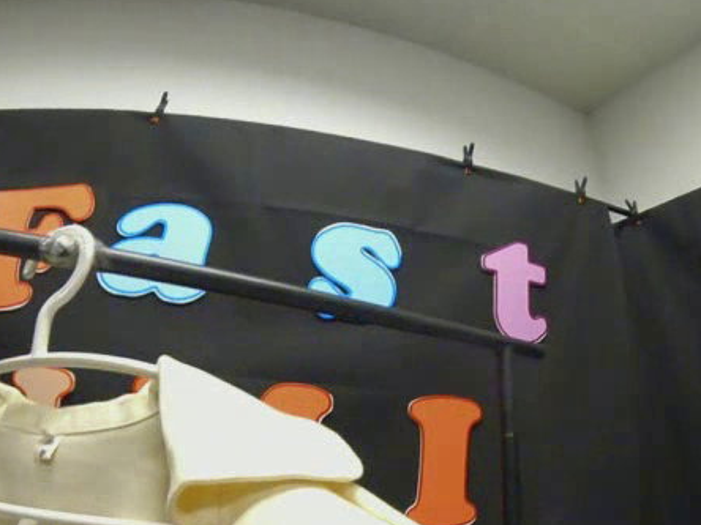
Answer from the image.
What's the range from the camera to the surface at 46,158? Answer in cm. 101.2 centimeters.
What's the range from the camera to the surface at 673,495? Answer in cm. 93.2 centimeters.
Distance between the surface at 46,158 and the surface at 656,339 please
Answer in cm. 166.2 centimeters.
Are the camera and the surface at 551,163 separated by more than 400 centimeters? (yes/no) No.
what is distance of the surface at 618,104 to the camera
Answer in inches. 99.6 inches.
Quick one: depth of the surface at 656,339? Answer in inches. 48.0 inches.
